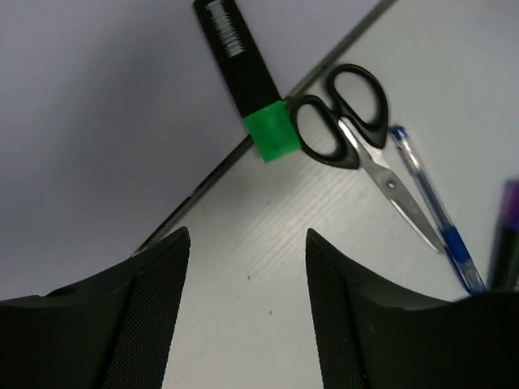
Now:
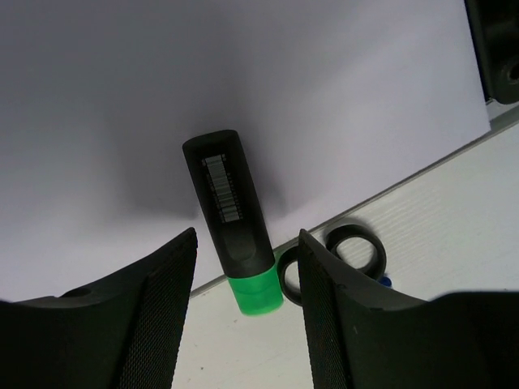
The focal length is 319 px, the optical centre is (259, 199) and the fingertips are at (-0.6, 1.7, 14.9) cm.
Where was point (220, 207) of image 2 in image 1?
[225, 43]
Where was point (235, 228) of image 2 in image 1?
[240, 59]
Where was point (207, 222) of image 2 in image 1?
[216, 59]
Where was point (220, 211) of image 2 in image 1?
[225, 47]
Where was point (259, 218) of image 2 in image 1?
[260, 58]
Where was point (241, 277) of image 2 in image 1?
[254, 111]
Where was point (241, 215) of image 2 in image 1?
[243, 47]
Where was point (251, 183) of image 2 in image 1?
[249, 33]
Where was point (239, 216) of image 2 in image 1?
[242, 49]
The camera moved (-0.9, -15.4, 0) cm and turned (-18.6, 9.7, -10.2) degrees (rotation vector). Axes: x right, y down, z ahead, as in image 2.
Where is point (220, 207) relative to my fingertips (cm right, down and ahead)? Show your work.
Same point in image 1: (225, 43)
Lens distortion: small
Corrected for the turn = (225, 43) rotated by (18.6, -9.7, 10.2) degrees = (200, -135)
Parallax in y = -135 - 207 = -342 px
Pixels from centre = -135 - 199 = -334 px
Depth = (focal length * move down - pixels from centre * move ahead) / parallax = (319 * (-15.4) - (-334) * 0) / (-342) = (-4912.6 - 0) / (-342) = -4912.6 / (-342) = 14.4 cm
Right of the camera = (x - centre x) * depth / focal length = (220 - 259) * 14.4 / 319 = -1.8 cm
Down from the camera = (y - centre y) * depth / focal length = (207 - 199) * 14.4 / 319 = 0.4 cm
Offset = (right, down, depth) - fingertips = (-1.8, 0.4, 14.4) - (-0.6, 1.7, 14.9) = (-1.2, -1.3, -0.5) cm
Between the fingers? maybe
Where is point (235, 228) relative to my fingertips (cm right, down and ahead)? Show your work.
Same point in image 1: (240, 59)
Lens distortion: small
Corrected for the turn = (240, 59) rotated by (18.6, -9.7, 10.2) degrees = (216, -103)
Parallax in y = -103 - 228 = -331 px
Pixels from centre = -103 - 199 = -302 px
Depth = (focal length * move down - pixels from centre * move ahead) / parallax = (319 * (-15.4) - (-302) * 0) / (-331) = (-4912.6 - 0) / (-331) = -4912.6 / (-331) = 14.8 cm
Right of the camera = (x - centre x) * depth / focal length = (235 - 259) * 14.8 / 319 = -1.1 cm
Down from the camera = (y - centre y) * depth / focal length = (228 - 199) * 14.8 / 319 = 1.3 cm
Offset = (right, down, depth) - fingertips = (-1.1, 1.3, 14.8) - (-0.6, 1.7, 14.9) = (-0.5, -0.4, -0.1) cm
Between the fingers? yes
